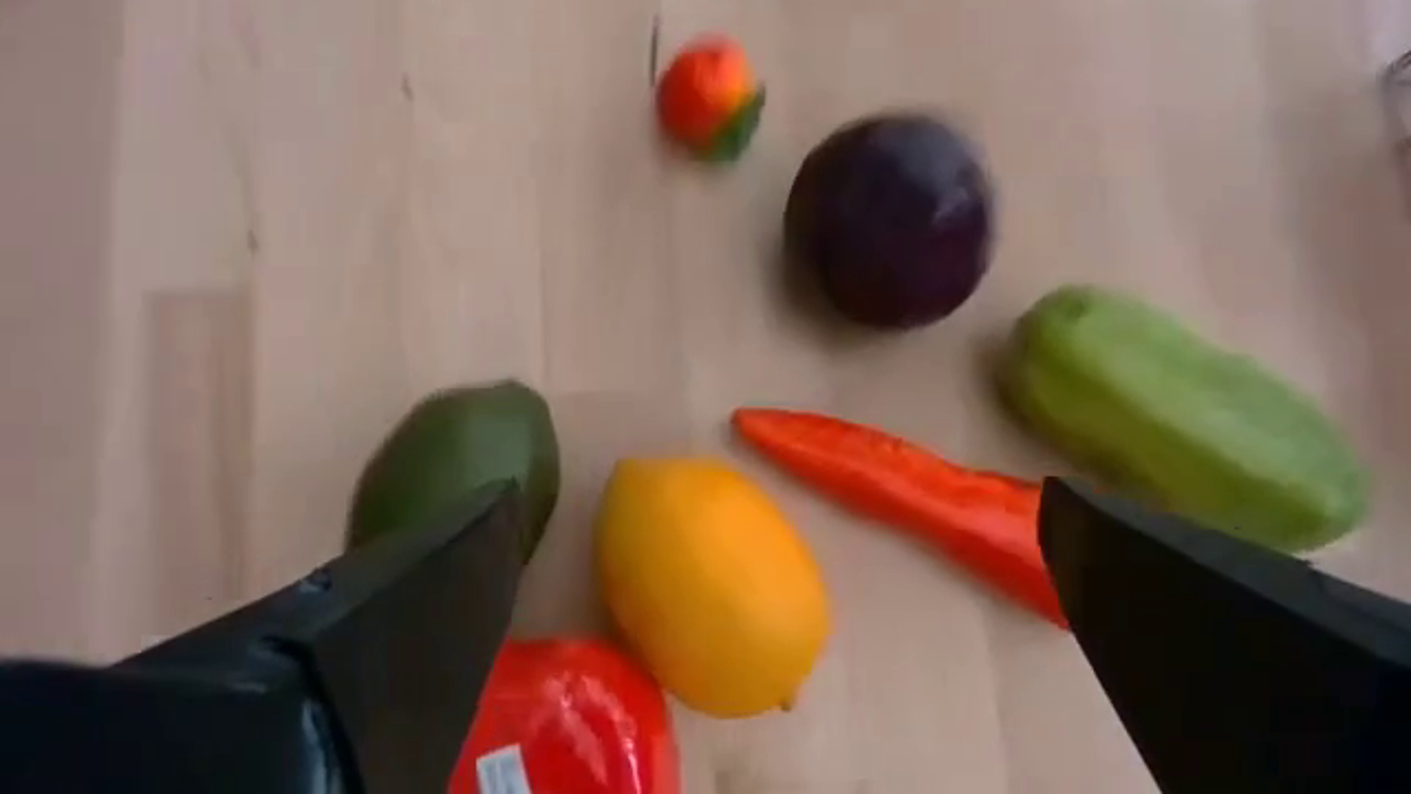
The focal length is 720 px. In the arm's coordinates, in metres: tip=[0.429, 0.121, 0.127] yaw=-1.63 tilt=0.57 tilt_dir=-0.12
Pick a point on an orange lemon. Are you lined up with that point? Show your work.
Orange lemon: pixel (711, 578)
Spot straight below the gripper: (732, 535)
Offset right in the picture ~ -0.005 m
Offset up in the picture ~ -0.010 m
Picture right, in the arm's axes = (cos(yaw), sin(yaw)) = (cos(-1.63), sin(-1.63)) = (-0.059, -0.998)
Picture up, in the arm's axes = (-sin(yaw), cos(yaw)) = (0.998, -0.059)
Move = offset right * picture right + offset up * picture up = -0.005 * (-0.059, -0.998) + (-0.010) * (0.998, -0.059) = (-0.010, 0.006) m
Target = tip + move = (0.429, 0.121) + (-0.010, 0.006) = (0.419, 0.127) m
Length of the move = sqrt((-0.010)**2 + 0.006**2) = 0.012 m
Lined up (within 0.02 m)? 0.012 < 0.02, so yes
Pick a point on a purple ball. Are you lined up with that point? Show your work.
Purple ball: pixel (887, 217)
Spot straight below the gripper: (732, 535)
Offset right in the picture ~ 0.042 m
Offset up in the picture ~ 0.086 m
Picture right, in the arm's axes = (cos(yaw), sin(yaw)) = (cos(-1.63), sin(-1.63)) = (-0.059, -0.998)
Picture up, in the arm's axes = (-sin(yaw), cos(yaw)) = (0.998, -0.059)
Move = offset right * picture right + offset up * picture up = 0.042 * (-0.059, -0.998) + 0.086 * (0.998, -0.059) = (0.083, -0.047) m
Target = tip + move = (0.429, 0.121) + (0.083, -0.047) = (0.512, 0.074) m
Length of the move = sqrt(0.083**2 + (-0.047)**2) = 0.095 m
Lined up (within 0.02 m)? 0.095 >= 0.02, so no
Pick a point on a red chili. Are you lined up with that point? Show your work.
Red chili: pixel (905, 497)
Spot straight below the gripper: (732, 535)
Offset right in the picture ~ 0.053 m
Offset up in the picture ~ 0.012 m
Picture right, in the arm's axes = (cos(yaw), sin(yaw)) = (cos(-1.63), sin(-1.63)) = (-0.059, -0.998)
Picture up, in the arm's axes = (-sin(yaw), cos(yaw)) = (0.998, -0.059)
Move = offset right * picture right + offset up * picture up = 0.053 * (-0.059, -0.998) + 0.012 * (0.998, -0.059) = (0.009, -0.054) m
Target = tip + move = (0.429, 0.121) + (0.009, -0.054) = (0.438, 0.067) m
Length of the move = sqrt(0.009**2 + (-0.054)**2) = 0.055 m
Lined up (within 0.02 m)? 0.055 >= 0.02, so no
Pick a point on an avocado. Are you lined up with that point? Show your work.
Avocado: pixel (459, 459)
Spot straight below the gripper: (732, 535)
Offset right in the picture ~ -0.069 m
Offset up in the picture ~ 0.018 m
Picture right, in the arm's axes = (cos(yaw), sin(yaw)) = (cos(-1.63), sin(-1.63)) = (-0.059, -0.998)
Picture up, in the arm's axes = (-sin(yaw), cos(yaw)) = (0.998, -0.059)
Move = offset right * picture right + offset up * picture up = -0.069 * (-0.059, -0.998) + 0.018 * (0.998, -0.059) = (0.022, 0.068) m
Target = tip + move = (0.429, 0.121) + (0.022, 0.068) = (0.451, 0.189) m
Length of the move = sqrt(0.022**2 + 0.068**2) = 0.071 m
Lined up (within 0.02 m)? 0.071 >= 0.02, so no
